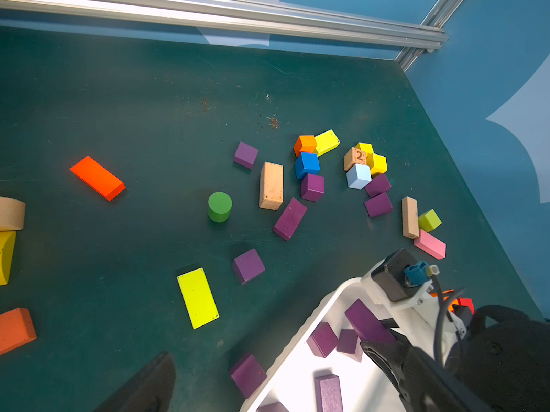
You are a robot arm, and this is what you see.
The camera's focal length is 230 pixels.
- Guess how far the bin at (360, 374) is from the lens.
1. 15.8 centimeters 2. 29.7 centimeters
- 2.
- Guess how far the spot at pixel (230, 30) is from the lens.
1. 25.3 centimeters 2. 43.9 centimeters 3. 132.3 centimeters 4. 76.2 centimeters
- 2.
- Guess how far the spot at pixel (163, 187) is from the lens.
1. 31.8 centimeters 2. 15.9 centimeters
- 1.
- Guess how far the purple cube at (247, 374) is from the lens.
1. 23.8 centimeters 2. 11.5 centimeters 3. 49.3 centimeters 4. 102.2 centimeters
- 1.
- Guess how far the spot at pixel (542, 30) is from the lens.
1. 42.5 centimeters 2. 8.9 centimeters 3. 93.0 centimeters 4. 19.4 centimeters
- 1.
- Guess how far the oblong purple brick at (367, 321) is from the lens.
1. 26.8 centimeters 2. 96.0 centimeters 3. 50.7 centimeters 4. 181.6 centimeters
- 1.
